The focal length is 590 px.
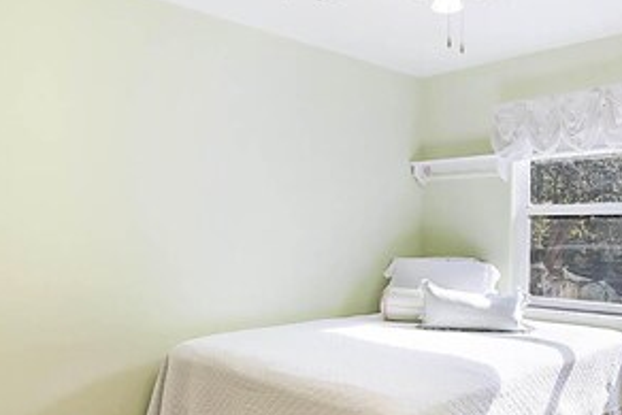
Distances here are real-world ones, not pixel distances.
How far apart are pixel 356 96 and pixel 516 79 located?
1.05 m

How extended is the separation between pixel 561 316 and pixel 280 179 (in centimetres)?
190

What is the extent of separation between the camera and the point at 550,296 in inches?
143

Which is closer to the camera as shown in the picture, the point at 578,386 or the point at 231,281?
the point at 578,386

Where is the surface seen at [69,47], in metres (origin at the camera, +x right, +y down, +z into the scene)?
(-1.06, -0.71, 2.82)

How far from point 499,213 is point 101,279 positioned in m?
2.46

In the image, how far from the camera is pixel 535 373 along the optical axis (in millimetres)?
2378

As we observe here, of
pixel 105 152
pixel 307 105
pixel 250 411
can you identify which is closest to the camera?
pixel 250 411

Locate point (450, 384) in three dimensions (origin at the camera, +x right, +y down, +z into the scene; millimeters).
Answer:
(521, 653, 2111)

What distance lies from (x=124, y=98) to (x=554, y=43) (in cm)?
247

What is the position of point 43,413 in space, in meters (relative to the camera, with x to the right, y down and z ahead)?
(-1.15, 0.91, 2.67)

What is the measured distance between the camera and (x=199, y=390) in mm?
2703

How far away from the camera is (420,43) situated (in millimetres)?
3630

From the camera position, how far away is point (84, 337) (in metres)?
2.79

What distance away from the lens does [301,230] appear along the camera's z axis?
3.63m

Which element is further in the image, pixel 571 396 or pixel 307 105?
pixel 307 105

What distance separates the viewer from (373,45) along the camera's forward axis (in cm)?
371

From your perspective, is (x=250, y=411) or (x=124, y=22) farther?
(x=124, y=22)

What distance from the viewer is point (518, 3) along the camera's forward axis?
2931 mm

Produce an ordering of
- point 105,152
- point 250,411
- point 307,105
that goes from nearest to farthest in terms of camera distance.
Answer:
1. point 250,411
2. point 105,152
3. point 307,105

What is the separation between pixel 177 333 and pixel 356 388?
1317 mm

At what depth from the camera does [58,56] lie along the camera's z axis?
279cm

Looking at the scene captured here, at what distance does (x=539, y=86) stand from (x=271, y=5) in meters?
1.75
